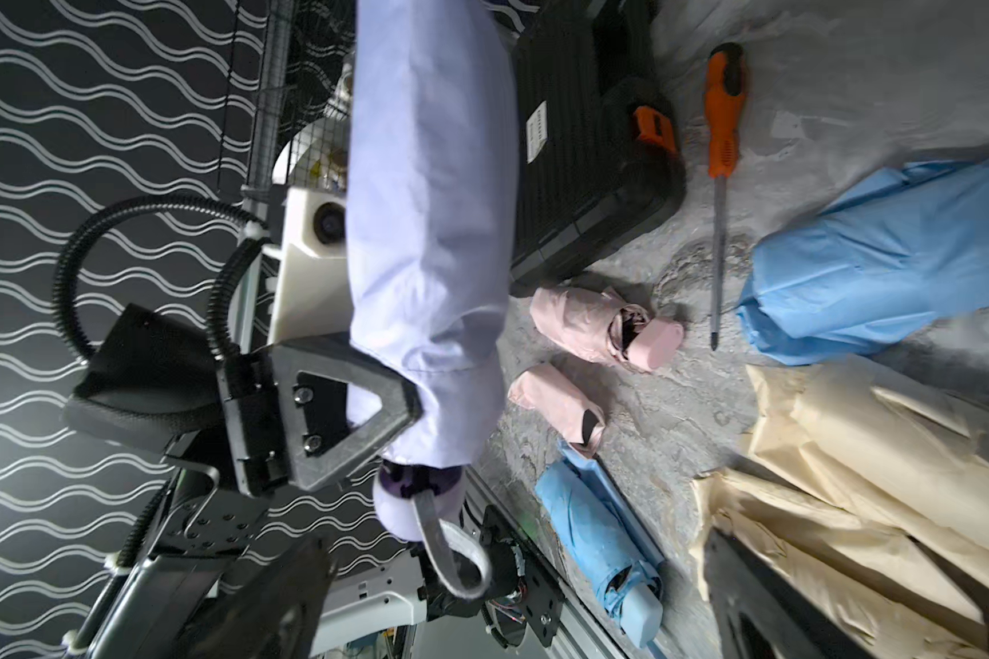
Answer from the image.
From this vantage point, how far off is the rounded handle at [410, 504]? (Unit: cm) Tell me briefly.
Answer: Roughly 16.1 cm.
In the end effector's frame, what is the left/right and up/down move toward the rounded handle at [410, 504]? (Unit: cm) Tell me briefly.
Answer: Go 4.6 cm to the left and 4.3 cm down.
